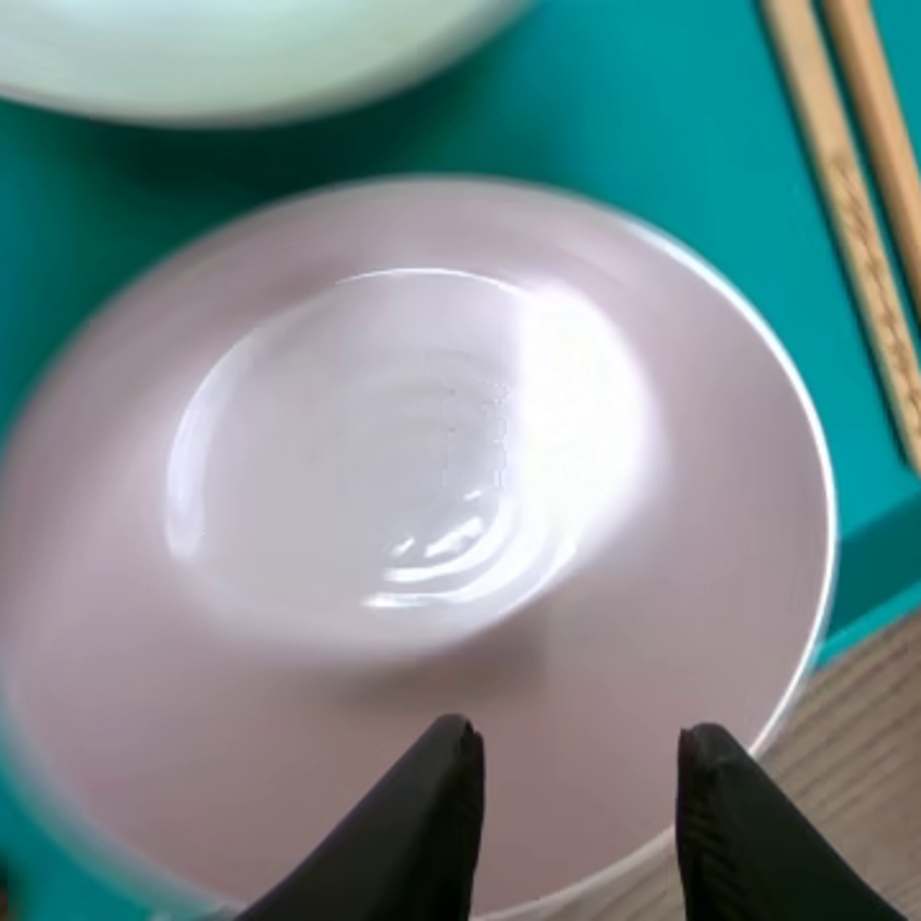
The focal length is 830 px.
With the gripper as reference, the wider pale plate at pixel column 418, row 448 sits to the left.
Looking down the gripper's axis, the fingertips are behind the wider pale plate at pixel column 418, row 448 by 6.5 centimeters.
